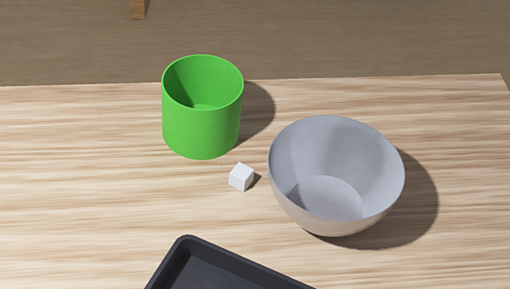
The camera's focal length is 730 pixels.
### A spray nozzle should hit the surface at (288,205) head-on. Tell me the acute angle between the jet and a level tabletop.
approximately 9°

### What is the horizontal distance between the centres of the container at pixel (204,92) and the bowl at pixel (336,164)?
approximately 20.3 cm

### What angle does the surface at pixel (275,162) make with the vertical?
approximately 21°

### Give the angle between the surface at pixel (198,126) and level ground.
approximately 90°

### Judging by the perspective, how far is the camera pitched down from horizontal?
approximately 48°

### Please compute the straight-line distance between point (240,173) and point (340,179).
approximately 13.3 cm

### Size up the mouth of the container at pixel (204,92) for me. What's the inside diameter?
approximately 10.0 cm

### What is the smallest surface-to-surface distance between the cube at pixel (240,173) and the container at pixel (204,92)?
approximately 3.6 cm

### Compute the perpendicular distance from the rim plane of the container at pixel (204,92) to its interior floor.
approximately 9.0 cm

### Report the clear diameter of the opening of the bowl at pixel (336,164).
approximately 16.2 cm

